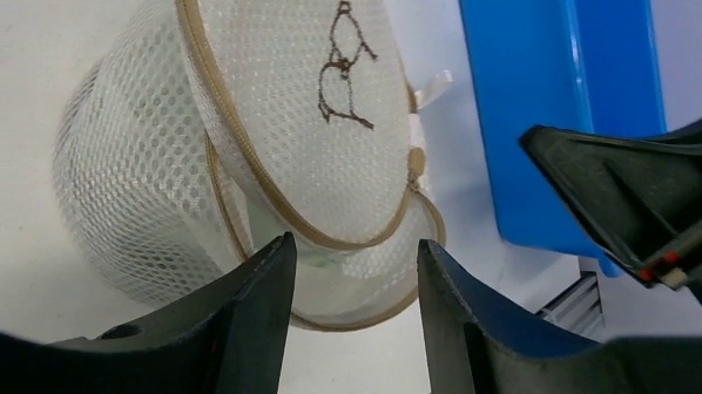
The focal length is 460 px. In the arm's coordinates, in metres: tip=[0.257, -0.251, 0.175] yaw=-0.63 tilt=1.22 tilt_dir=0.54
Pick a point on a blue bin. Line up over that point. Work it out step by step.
Blue bin: pixel (553, 36)
Where the gripper would land: (314, 247)
Offset right in the image: about 0.293 m
Offset up in the image: about 0.205 m
Image right, in the arm's axes = (cos(yaw), sin(yaw)) = (cos(-0.63), sin(-0.63)) = (0.808, -0.589)
Image up, in the arm's axes = (-sin(yaw), cos(yaw)) = (0.589, 0.808)
Move = offset right * image right + offset up * image up = 0.293 * (0.808, -0.589) + 0.205 * (0.589, 0.808) = (0.357, -0.007) m
Target = tip + move = (0.257, -0.251) + (0.357, -0.007) = (0.614, -0.258) m
Distance to move = sqrt(0.357^2 + (-0.007)^2) = 0.357 m
Lined up before the move (within 0.02 m)? 0.357 >= 0.02, so no
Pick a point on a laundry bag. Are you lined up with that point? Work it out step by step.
Laundry bag: pixel (142, 165)
Where the gripper would land: (314, 247)
Offset right in the image: about -0.048 m
Offset up in the image: about 0.027 m
Image right, in the arm's axes = (cos(yaw), sin(yaw)) = (cos(-0.63), sin(-0.63)) = (0.808, -0.589)
Image up, in the arm's axes = (-sin(yaw), cos(yaw)) = (0.589, 0.808)
Move = offset right * image right + offset up * image up = -0.048 * (0.808, -0.589) + 0.027 * (0.589, 0.808) = (-0.023, 0.050) m
Target = tip + move = (0.257, -0.251) + (-0.023, 0.050) = (0.234, -0.201) m
Distance to move = sqrt((-0.023)^2 + 0.050^2) = 0.055 m
Lined up (within 0.02 m)? 0.055 >= 0.02, so no
